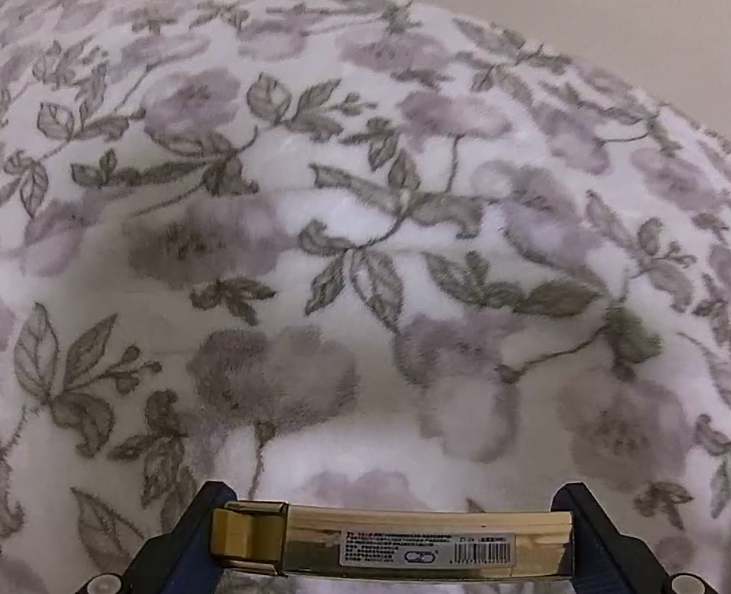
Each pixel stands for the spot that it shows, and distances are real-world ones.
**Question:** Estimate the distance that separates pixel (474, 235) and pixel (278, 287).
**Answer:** It's about 3.7 in.

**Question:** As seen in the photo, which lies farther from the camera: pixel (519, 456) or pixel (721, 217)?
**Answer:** Pixel (721, 217) is the more distant one.

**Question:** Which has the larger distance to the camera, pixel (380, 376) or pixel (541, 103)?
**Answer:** Pixel (541, 103).

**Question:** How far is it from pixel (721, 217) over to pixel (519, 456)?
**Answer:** Somewhere around 9.4 in.

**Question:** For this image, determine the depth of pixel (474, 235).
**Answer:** Pixel (474, 235) sits about 8.9 in away.

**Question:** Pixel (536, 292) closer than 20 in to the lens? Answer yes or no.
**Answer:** Yes

